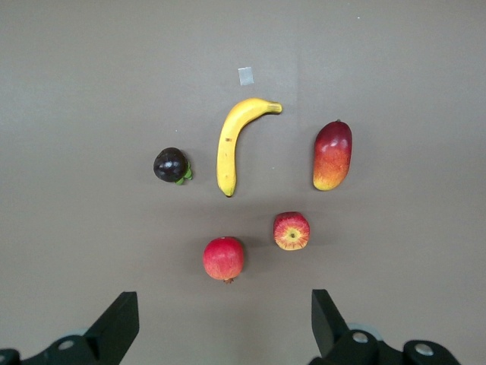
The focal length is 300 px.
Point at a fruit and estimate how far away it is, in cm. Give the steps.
Location: (332, 144)
Edges: (330, 189), (334, 121)
Size in pixels = sqrt((334 - 330)^2 + (189 - 121)^2) = 68 px
Actual size: about 11.5 cm
Depth = focal length * actual size / size in pixels = 300 * 11.5 / 68 = 50.7 cm
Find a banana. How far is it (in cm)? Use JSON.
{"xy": [252, 108], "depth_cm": 50.4}
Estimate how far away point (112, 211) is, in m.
0.588
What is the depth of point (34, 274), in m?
0.625
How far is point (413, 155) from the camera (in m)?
0.532
